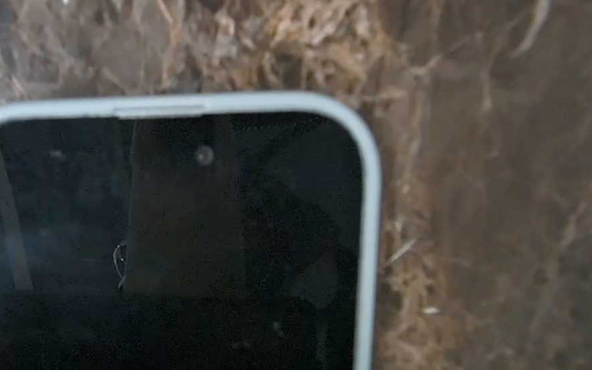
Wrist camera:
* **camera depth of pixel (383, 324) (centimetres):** 10.0
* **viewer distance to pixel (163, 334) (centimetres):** 8.6
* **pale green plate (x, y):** Not visible
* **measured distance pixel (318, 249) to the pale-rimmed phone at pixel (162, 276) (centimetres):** 3.0
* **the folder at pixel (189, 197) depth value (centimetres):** Can't see any folder
